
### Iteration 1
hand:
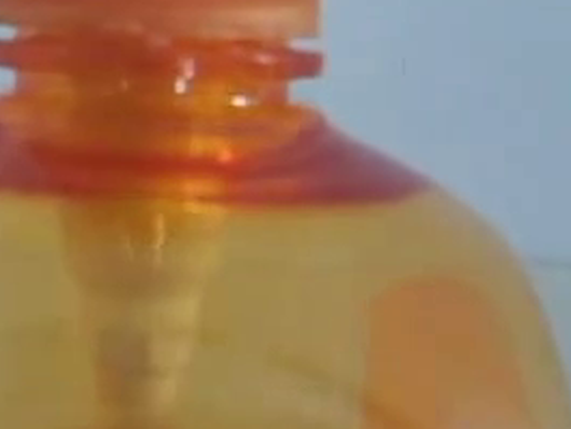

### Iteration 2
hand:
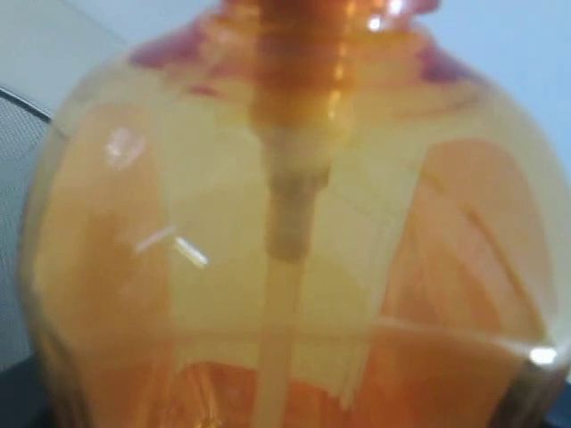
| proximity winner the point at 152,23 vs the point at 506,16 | The point at 506,16 |
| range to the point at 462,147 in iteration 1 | 52 cm |
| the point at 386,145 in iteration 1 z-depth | 51 cm |
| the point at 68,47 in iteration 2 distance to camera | 46 cm |
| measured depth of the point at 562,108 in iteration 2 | 42 cm |
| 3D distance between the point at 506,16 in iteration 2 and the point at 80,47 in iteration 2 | 43 cm |
